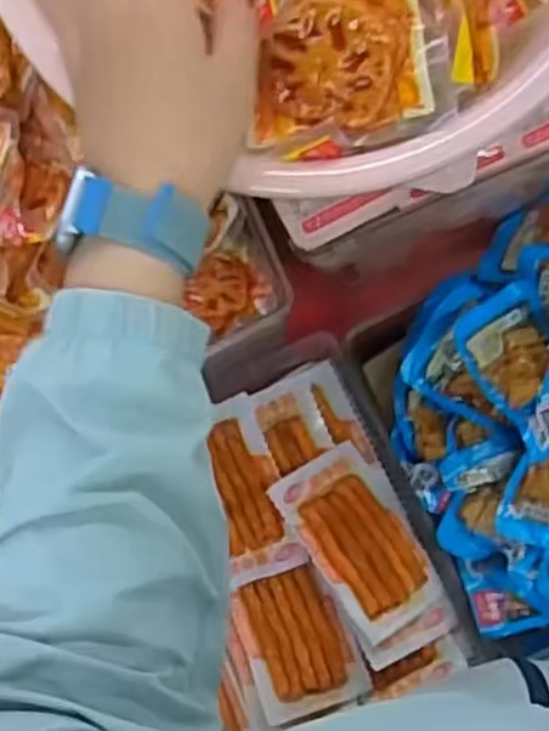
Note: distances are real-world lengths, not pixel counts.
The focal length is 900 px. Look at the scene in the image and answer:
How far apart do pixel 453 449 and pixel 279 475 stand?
114 mm

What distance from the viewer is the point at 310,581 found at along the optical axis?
22.70 inches

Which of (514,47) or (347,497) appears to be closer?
(514,47)

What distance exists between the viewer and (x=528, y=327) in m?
0.56

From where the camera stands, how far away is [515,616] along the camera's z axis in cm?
55.7

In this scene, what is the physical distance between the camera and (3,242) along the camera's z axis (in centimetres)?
54.2

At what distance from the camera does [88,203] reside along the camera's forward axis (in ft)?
1.23

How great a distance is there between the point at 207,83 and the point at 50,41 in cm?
10.3

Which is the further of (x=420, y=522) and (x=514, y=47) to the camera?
(x=420, y=522)

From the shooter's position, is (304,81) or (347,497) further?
(347,497)

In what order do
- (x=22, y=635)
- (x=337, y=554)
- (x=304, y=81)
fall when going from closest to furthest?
(x=22, y=635), (x=304, y=81), (x=337, y=554)

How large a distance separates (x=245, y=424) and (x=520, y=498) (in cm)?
18.2

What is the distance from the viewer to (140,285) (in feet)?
1.25

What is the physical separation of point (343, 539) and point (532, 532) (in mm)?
118

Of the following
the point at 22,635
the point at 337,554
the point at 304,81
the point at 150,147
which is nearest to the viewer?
the point at 22,635

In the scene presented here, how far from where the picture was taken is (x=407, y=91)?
43.4 cm

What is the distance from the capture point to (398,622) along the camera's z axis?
1.841 feet

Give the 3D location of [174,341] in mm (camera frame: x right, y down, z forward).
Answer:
(-41, -9, 372)

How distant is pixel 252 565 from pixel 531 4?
1.179 feet

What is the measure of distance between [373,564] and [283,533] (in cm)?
6.3

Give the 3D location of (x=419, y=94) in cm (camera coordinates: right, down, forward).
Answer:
(6.8, -12.5, 43.3)

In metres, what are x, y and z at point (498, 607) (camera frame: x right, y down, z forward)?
(0.142, 0.153, 0.554)

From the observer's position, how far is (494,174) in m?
0.53
